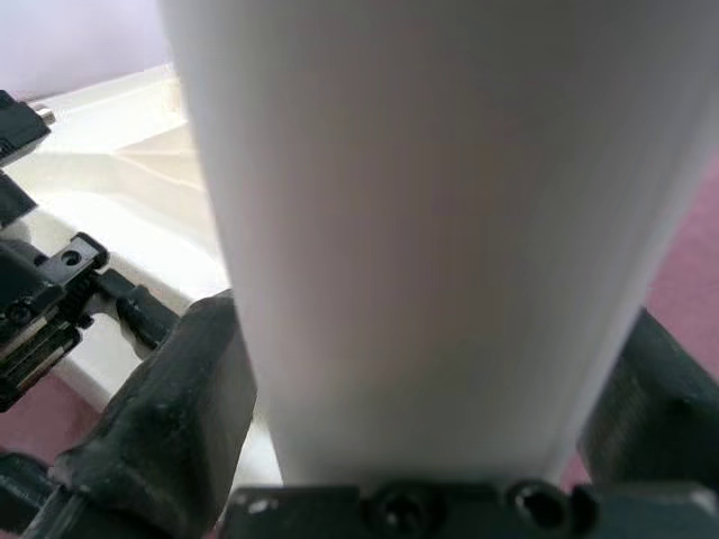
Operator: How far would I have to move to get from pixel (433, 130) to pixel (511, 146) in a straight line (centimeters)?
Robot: 0.7 cm
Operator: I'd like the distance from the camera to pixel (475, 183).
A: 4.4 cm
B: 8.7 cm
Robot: A
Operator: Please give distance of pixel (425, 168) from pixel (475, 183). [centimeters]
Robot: 0.5 cm
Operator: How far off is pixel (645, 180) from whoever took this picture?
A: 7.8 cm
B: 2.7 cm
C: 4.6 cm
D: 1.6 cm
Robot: C
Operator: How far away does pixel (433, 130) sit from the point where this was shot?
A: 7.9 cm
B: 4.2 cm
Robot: B
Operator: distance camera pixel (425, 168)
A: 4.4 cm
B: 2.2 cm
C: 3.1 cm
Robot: A
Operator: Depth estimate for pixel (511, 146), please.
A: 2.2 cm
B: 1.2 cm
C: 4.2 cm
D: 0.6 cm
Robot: C
